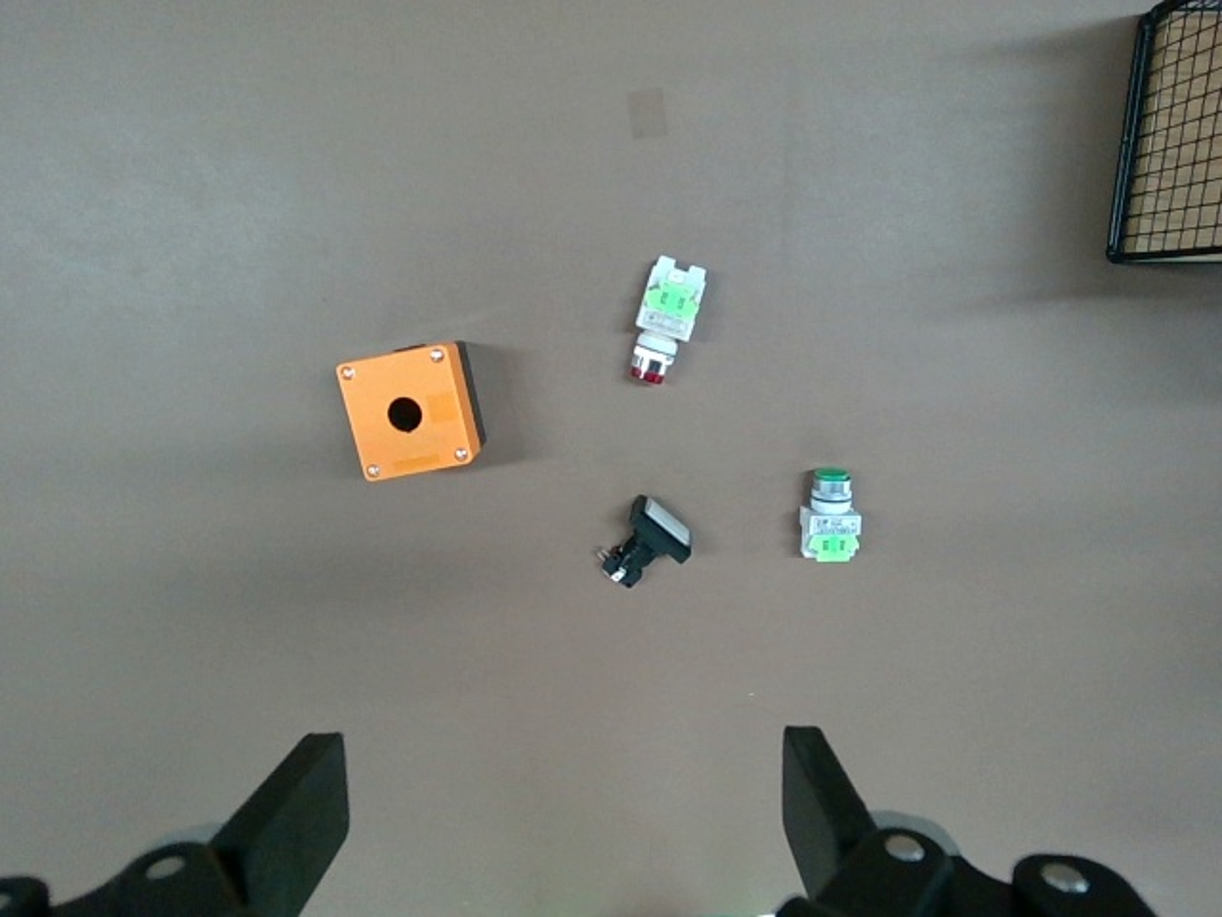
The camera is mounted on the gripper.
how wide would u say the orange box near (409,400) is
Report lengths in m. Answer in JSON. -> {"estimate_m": 0.080}
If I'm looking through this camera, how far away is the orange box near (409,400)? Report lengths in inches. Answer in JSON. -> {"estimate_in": 18.7}
